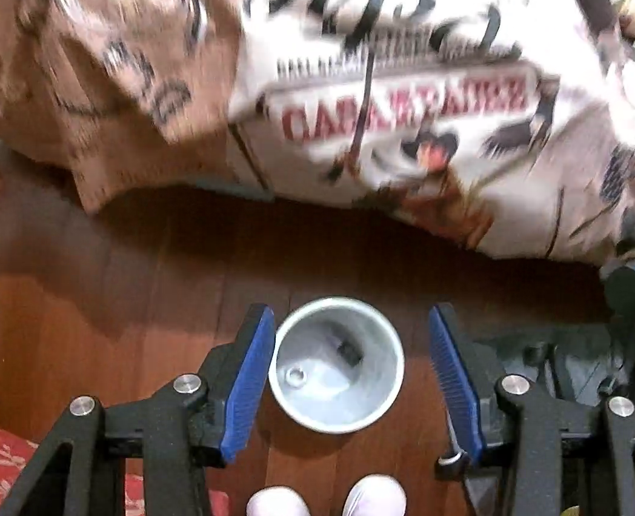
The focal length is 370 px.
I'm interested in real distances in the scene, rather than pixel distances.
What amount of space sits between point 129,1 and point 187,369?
22.37 inches

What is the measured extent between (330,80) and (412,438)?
638 mm

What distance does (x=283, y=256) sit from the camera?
2.284ft

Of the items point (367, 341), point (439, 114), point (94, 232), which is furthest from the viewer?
point (94, 232)

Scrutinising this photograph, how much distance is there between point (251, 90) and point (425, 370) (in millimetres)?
597

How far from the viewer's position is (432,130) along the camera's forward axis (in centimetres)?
33.6

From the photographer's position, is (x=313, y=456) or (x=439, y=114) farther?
(x=313, y=456)

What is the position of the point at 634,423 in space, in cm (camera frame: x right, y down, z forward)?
(6.5, 3.8, 5.2)

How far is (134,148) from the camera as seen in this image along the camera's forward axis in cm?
33.3

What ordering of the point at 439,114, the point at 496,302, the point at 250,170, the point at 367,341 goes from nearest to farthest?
the point at 439,114, the point at 250,170, the point at 367,341, the point at 496,302

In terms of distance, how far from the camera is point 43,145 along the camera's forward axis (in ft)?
1.081

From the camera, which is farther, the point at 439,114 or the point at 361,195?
the point at 361,195

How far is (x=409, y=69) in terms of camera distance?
1.028 ft

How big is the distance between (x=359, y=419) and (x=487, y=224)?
12.23 inches

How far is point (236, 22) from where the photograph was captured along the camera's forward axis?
0.272 meters

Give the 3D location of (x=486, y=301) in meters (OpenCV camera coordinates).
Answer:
(0.357, 0.100, 0.737)

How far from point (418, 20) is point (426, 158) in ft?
0.445

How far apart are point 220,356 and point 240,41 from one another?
284 millimetres

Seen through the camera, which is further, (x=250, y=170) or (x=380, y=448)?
(x=380, y=448)

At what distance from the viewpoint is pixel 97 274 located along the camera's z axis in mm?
631

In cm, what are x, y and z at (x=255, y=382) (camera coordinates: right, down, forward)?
(-1.7, 3.3, 9.4)

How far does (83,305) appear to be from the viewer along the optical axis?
61.3 cm

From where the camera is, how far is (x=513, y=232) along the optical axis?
40.7 centimetres
